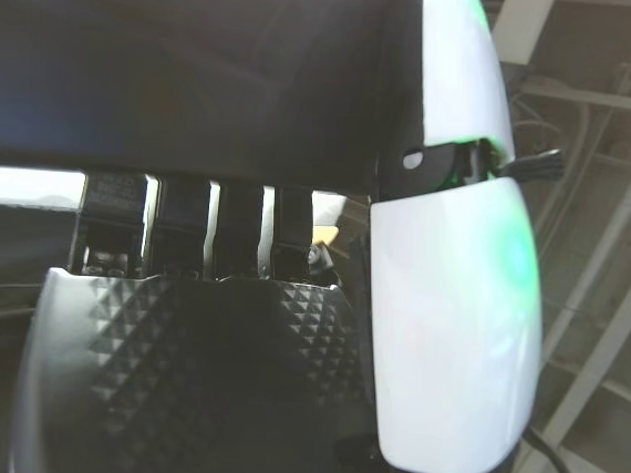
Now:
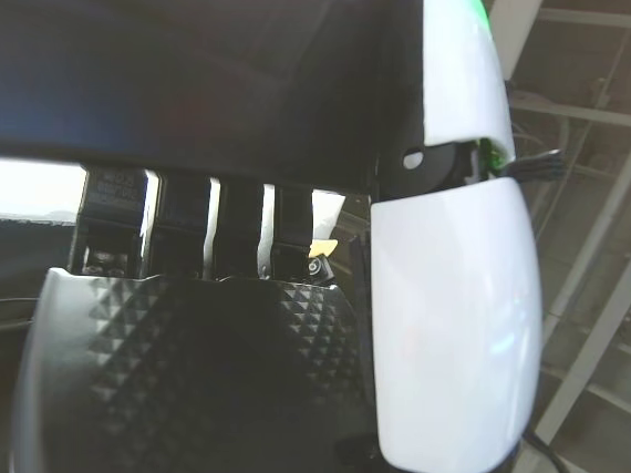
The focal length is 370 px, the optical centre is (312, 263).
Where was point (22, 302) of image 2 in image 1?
[23, 289]
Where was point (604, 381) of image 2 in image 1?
[621, 377]
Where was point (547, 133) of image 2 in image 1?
[566, 121]
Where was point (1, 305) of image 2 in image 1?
[1, 291]
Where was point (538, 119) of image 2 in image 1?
[556, 105]
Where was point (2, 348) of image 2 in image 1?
[2, 334]
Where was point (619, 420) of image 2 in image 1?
out of view
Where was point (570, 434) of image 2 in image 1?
[583, 430]
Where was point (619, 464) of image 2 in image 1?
out of view
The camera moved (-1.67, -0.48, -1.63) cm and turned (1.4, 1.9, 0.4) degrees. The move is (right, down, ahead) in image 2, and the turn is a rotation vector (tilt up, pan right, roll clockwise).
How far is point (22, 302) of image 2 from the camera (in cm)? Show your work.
Match in image 1: (23, 289)
Lens distortion: too large to triangulate
Depth by eye ≈ 53.8 cm
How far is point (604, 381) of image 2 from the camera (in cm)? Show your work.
Match in image 1: (621, 377)
Lens distortion: too large to triangulate
Depth by eye ≈ 217.8 cm
